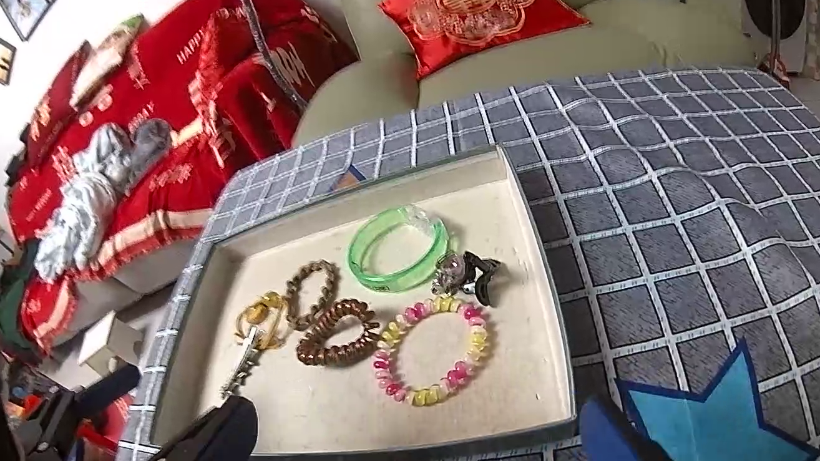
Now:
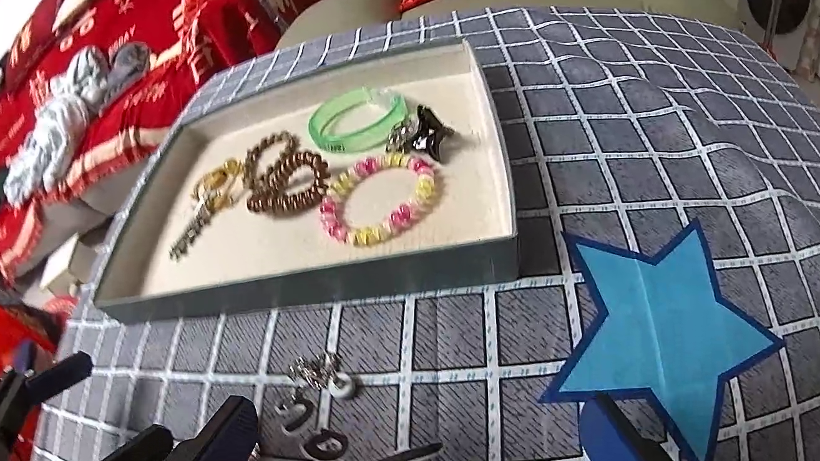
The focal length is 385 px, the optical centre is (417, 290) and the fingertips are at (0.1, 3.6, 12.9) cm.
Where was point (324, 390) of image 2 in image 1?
out of view
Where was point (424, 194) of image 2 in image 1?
[478, 349]
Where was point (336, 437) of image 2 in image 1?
out of view
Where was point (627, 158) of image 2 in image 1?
[675, 276]
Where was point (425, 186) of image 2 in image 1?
[479, 340]
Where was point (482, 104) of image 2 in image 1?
[525, 227]
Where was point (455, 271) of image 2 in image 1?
[515, 439]
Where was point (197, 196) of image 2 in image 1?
[241, 332]
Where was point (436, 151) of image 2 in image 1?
[484, 292]
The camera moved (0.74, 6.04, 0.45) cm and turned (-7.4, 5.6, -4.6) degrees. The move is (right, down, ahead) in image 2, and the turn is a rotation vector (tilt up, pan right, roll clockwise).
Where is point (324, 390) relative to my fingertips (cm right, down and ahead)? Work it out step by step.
Same point in image 1: out of view, so can't triangulate
Depth ≈ 17.6 cm
Right of the camera ≈ -4.4 cm
Down from the camera ≈ 4.8 cm
Offset = (right, down, depth) − fingertips = (-4.4, 4.8, 17.6) − (0.1, 3.6, 12.9) = (-4.5, 1.2, 4.7) cm
Would closing now pinch that exact spot? no
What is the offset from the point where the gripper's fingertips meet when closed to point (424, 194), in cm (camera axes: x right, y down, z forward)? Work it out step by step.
Same point in image 1: (478, 349)
Lens distortion: small
With the camera's turn undone = (478, 349) rotated by (7.4, -5.6, 4.6) degrees = (437, 302)
Shift in y = 302 − 194 = 108 px
Pixels from centre = 302 − 290 = 12 px
Depth = (focal length × move down − pixels from centre × move ahead) ÷ shift = (385 × 6.04 − 12 × 0.45) ÷ 108 = (2325.4 − 5.4) ÷ 108 = 2320 ÷ 108 = 21.5 cm
Right of the camera = (x − centre x) × depth ÷ focal length = (424 − 417) × 21.5 ÷ 385 = 0.4 cm
Down from the camera = (y − centre y) × depth ÷ focal length = (194 − 290) × 21.5 ÷ 385 = -5.4 cm
Offset = (right, down, depth) − fingertips = (0.4, -5.4, 21.5) − (0.1, 3.6, 12.9) = (0.3, -9.0, 8.6) cm
Would closing now pinch that exact spot? no
